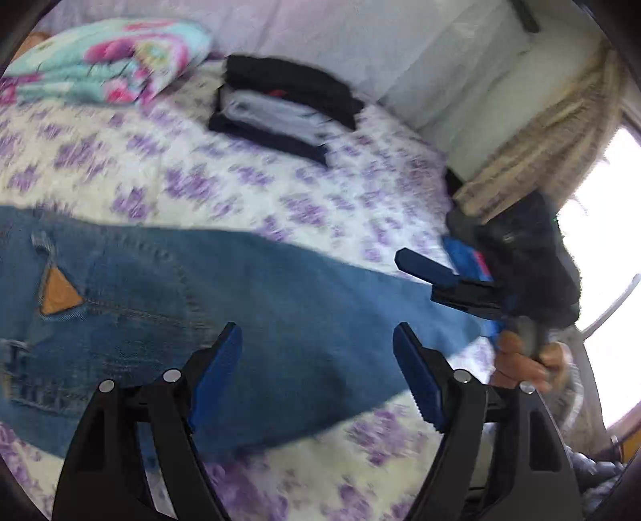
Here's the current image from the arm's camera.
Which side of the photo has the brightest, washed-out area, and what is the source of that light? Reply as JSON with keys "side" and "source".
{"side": "right", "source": "window"}
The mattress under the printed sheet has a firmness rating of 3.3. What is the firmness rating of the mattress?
The mattress has a firmness rating of 3.3.
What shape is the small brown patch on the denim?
The brown patch is roughly triangular.
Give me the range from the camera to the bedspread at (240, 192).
Somewhere near 29.3 cm.
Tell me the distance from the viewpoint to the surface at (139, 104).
Approximately 25.2 cm.
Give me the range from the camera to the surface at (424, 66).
Looks like 62.2 cm.
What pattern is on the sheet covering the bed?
Purple flowers on white
